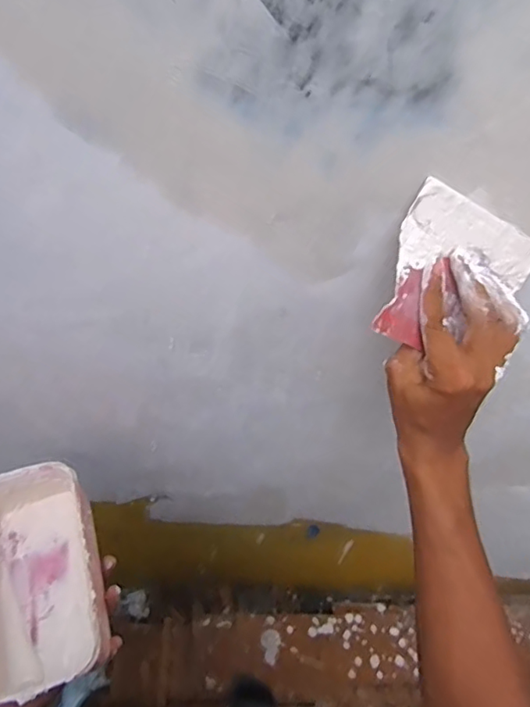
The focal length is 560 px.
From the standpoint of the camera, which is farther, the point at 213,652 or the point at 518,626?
the point at 518,626

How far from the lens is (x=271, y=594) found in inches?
57.60

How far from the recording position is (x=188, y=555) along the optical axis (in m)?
1.186

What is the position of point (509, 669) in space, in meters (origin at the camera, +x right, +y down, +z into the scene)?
(0.162, 0.209, 0.377)

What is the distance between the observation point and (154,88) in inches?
12.43

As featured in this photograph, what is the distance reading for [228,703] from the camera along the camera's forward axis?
52.31 inches

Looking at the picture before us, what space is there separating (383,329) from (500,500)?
632mm

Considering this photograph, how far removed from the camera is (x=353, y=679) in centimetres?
146.6

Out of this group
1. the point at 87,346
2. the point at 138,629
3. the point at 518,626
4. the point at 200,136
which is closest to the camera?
the point at 200,136

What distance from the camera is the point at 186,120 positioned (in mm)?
333

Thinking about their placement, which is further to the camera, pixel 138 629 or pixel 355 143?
pixel 138 629

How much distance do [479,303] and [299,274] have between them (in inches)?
5.57

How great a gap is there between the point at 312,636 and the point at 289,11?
1473mm

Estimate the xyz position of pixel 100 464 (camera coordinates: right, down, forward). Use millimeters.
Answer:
(-225, 151, 763)

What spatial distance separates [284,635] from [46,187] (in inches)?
53.69

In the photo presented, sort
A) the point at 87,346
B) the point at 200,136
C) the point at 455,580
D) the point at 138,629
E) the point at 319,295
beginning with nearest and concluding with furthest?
the point at 200,136, the point at 455,580, the point at 319,295, the point at 87,346, the point at 138,629

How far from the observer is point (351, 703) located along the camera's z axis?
1.448m

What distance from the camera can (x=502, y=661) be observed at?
37.9 cm

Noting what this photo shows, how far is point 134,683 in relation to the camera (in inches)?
52.56

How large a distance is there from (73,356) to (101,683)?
1.128 metres

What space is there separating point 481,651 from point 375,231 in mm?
297

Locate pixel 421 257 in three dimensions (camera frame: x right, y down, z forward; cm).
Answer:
(10.8, -6.7, 39.0)
